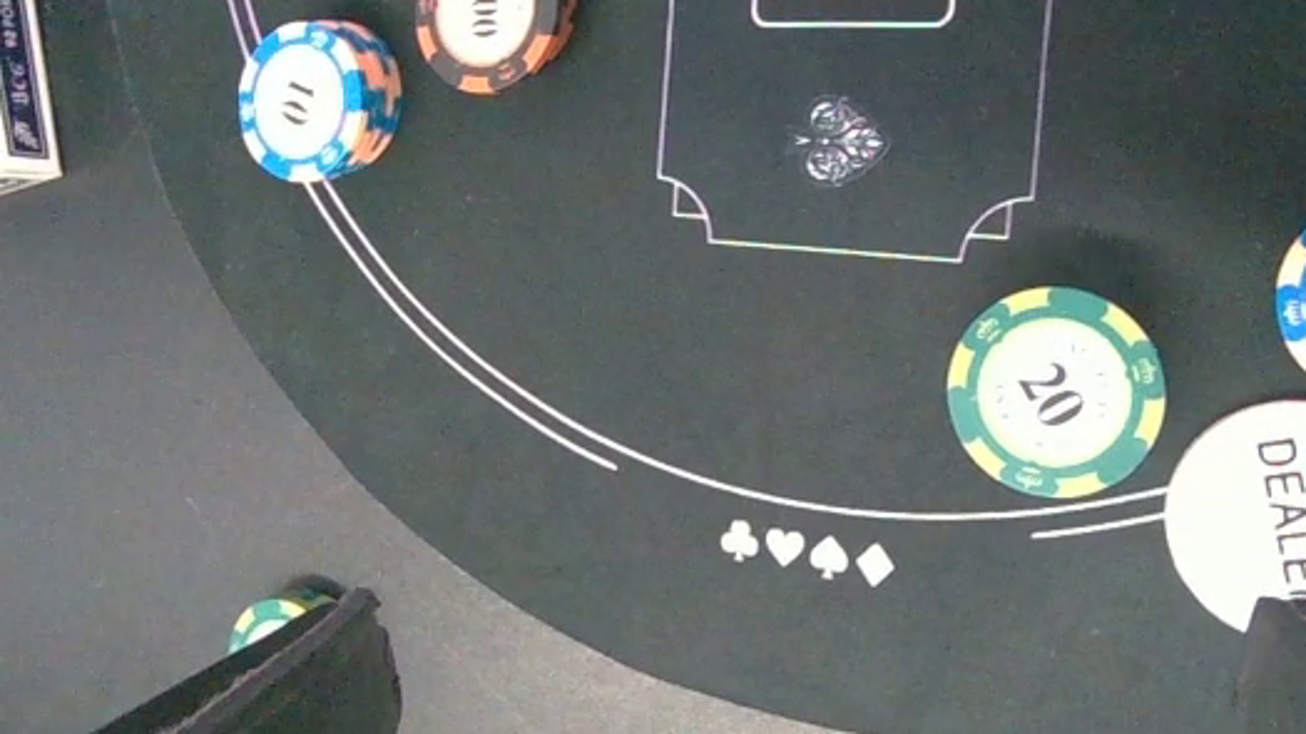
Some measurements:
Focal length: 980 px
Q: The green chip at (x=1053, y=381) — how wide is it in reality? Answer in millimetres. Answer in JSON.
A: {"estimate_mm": 39}
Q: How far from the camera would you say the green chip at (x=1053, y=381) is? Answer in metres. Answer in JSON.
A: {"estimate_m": 0.18}
